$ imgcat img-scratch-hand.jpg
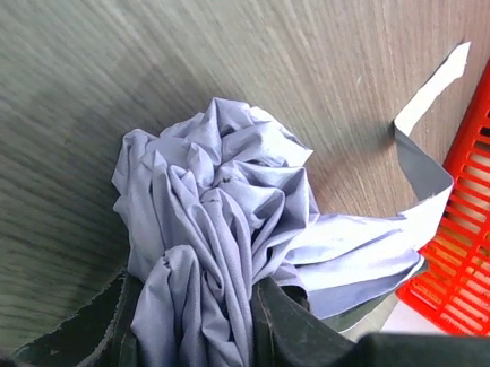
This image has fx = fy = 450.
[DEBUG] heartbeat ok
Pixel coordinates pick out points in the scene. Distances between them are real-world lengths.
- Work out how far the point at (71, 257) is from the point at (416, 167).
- 257 mm
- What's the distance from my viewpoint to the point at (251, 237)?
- 125 mm
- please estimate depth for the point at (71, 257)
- 127 mm
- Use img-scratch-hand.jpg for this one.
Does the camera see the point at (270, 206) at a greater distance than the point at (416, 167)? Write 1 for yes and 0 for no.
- 0
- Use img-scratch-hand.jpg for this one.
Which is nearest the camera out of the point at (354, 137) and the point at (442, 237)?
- The point at (354, 137)
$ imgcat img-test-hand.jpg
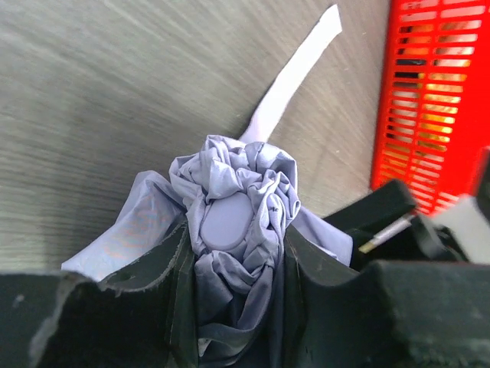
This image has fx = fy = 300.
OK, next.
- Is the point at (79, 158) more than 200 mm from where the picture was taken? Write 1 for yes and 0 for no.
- 0
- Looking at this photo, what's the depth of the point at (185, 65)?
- 193 mm
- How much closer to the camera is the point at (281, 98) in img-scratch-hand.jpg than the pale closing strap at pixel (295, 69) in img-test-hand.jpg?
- 100 mm
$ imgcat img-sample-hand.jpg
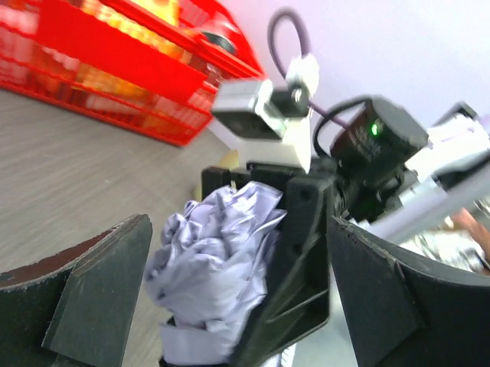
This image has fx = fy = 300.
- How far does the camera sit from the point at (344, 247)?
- 123 mm
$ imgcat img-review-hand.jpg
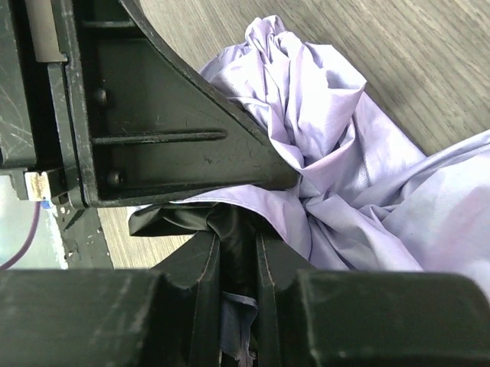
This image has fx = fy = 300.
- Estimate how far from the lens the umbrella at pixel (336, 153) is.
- 119 mm
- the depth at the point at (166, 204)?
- 118 mm
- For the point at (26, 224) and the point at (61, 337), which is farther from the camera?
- The point at (26, 224)
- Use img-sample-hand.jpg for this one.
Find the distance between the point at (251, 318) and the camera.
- 166 mm
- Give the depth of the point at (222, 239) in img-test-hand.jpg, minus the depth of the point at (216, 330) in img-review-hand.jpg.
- 24 mm
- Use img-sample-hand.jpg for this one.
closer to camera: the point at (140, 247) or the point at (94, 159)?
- The point at (140, 247)
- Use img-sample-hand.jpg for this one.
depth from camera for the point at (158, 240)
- 472 mm
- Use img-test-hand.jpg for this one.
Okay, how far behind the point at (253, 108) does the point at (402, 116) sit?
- 211 mm
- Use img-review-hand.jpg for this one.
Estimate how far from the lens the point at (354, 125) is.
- 139 mm
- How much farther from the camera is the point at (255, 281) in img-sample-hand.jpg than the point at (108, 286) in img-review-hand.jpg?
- 136 mm
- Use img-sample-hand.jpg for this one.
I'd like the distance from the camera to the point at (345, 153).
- 241 mm
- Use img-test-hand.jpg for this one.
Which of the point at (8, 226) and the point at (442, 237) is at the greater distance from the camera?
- The point at (442, 237)
